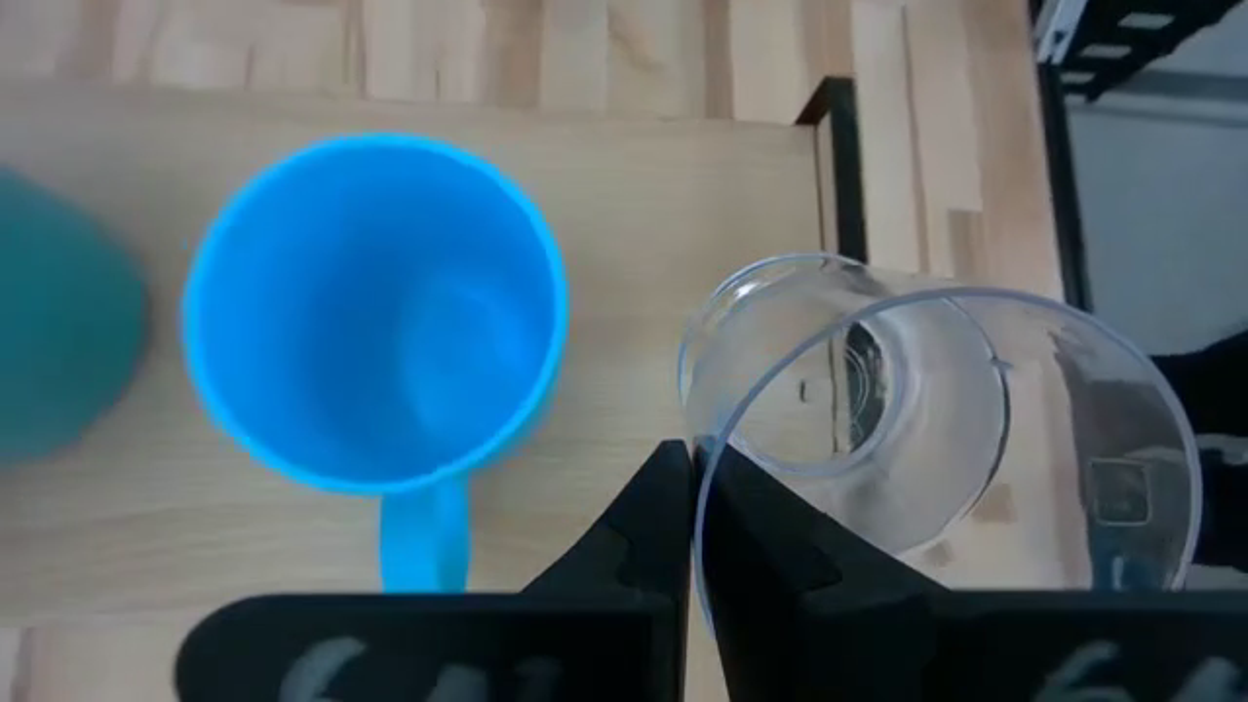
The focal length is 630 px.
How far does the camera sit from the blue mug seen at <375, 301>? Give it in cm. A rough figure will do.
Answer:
22 centimetres
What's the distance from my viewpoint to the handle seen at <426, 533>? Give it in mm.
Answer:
156 millimetres
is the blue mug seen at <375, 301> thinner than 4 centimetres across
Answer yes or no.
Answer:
No
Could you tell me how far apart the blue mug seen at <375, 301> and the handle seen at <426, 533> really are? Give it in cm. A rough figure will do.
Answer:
10 centimetres
